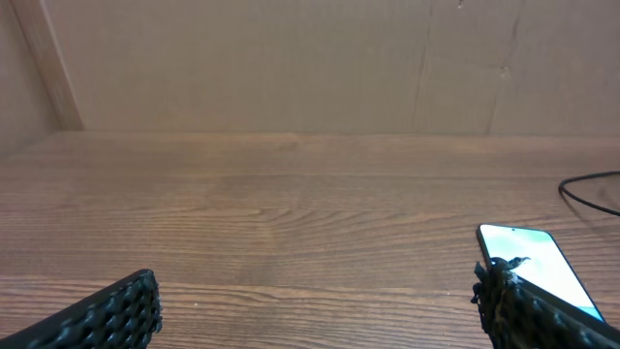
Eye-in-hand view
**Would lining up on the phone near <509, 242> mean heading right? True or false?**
True.

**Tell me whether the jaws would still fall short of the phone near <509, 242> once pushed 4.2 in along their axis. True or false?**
True.

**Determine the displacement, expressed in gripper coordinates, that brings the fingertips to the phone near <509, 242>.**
8.4 in to the right, then 5.6 in down, then 7.9 in forward.

